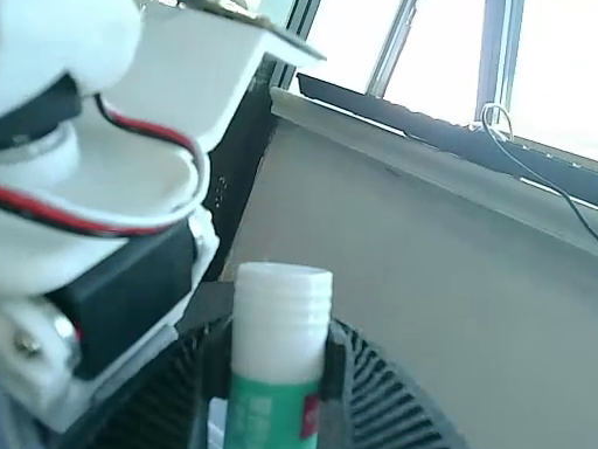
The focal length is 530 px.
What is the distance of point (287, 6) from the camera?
2.155 feet

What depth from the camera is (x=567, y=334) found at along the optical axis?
1.274 ft

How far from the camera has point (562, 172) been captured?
37.3 cm

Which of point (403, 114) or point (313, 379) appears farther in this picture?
point (403, 114)

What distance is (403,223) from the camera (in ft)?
1.611

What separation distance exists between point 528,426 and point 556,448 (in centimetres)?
2.4

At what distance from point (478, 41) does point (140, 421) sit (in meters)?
0.746

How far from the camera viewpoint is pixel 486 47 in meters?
0.714

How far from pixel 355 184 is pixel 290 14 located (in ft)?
0.866

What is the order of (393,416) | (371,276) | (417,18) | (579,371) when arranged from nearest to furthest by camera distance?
(393,416), (579,371), (371,276), (417,18)

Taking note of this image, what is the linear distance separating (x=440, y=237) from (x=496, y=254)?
2.07 inches

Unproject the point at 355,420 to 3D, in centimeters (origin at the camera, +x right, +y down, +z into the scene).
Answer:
(1.0, 3.4, 9.2)

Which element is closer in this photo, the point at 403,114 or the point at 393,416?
the point at 393,416

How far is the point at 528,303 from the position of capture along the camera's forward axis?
40.9cm

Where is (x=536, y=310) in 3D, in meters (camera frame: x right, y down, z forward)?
(0.183, 0.066, 0.404)

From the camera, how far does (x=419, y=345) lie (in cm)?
47.2

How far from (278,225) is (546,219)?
0.306 meters

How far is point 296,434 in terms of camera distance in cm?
11.4

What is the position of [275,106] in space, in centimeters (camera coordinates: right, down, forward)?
(-2.7, -13.4, 60.3)

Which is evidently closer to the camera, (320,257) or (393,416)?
(393,416)

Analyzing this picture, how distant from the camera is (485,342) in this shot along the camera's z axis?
431 mm

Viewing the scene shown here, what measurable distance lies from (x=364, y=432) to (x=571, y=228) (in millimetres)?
334

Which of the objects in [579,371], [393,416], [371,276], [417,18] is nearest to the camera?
[393,416]
